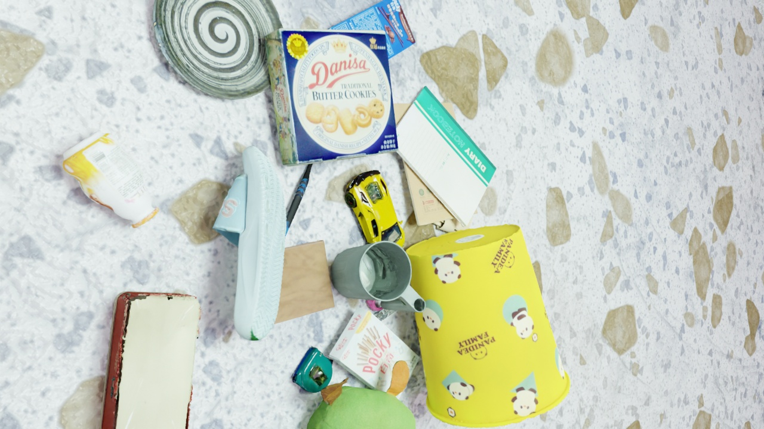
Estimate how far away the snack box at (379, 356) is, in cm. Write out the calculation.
Edge pixels: (342, 331), (408, 381)
Real size ≈ 12.8 cm
Size in the image = sqrt((408 - 342)^2 + (381 - 331)^2) = 83 px
Focal length ≈ 550 px
Distance from the camera = focal length * real size / size in the image = 550 * 12.8 / 83 = 84.8 cm
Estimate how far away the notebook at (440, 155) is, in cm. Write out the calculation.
Edge pixels: (406, 111), (481, 200)
Real size ≈ 20.1 cm
Size in the image = sqrt((481 - 406)^2 + (200 - 111)^2) = 116 px
Distance from the camera = focal length * real size / size in the image = 550 * 20.1 / 116 = 95.3 cm
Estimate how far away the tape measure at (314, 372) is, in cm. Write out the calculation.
Edge pixels: (324, 355), (303, 389)
Real size ≈ 5.8 cm
Size in the image = sqrt((324 - 303)^2 + (389 - 355)^2) = 40 px
Distance from the camera = focal length * real size / size in the image = 550 * 5.8 / 40 = 79.8 cm
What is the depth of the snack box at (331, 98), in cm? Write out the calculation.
Edge pixels: (331, 30), (331, 160)
Real size ≈ 18.6 cm
Size in the image = 160 - 30 = 130 px
Distance from the camera = focal length * real size / size in the image = 550 * 18.6 / 130 = 78.7 cm
